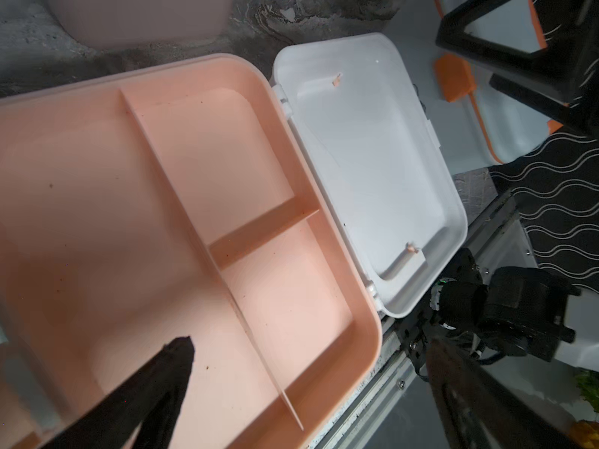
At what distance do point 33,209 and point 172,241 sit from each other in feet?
0.20

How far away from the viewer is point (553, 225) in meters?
0.47

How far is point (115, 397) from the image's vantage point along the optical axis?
2.79 inches

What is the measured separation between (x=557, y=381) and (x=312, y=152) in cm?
69.8

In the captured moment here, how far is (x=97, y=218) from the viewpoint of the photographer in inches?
5.52

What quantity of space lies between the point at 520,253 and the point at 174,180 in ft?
2.09

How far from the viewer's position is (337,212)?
0.582 feet

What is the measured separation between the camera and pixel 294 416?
167 mm

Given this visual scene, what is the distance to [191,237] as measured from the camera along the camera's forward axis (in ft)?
0.52

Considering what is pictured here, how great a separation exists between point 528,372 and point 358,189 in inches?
21.29

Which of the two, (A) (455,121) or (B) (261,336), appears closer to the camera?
(B) (261,336)

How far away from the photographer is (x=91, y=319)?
0.14m

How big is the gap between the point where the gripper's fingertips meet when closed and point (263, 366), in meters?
0.09

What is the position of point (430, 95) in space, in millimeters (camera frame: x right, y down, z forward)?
(159, -147, 290)

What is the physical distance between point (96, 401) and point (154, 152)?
127 millimetres

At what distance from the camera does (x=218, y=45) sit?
0.923 feet

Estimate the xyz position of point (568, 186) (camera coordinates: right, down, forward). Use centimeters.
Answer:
(48.5, -6.5, 42.4)

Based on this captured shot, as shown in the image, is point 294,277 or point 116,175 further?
point 294,277

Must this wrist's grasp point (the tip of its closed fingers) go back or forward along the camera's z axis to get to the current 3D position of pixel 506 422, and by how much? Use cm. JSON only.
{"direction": "back", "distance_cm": 3.3}

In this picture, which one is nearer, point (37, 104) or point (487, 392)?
point (487, 392)

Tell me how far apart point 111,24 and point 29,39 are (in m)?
0.07

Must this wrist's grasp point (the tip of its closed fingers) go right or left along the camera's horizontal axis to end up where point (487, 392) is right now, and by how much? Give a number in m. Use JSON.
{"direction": "right", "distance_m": 0.048}

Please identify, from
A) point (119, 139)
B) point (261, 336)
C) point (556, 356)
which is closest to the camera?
point (119, 139)

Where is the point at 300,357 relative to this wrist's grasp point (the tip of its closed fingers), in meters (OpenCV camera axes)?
(-0.004, 0.039, 0.081)

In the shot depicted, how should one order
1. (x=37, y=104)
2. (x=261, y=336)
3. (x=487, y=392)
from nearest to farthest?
(x=487, y=392) < (x=37, y=104) < (x=261, y=336)

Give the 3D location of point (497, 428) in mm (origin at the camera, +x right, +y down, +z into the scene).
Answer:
(54, 52, 67)

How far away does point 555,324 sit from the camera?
24.6 cm
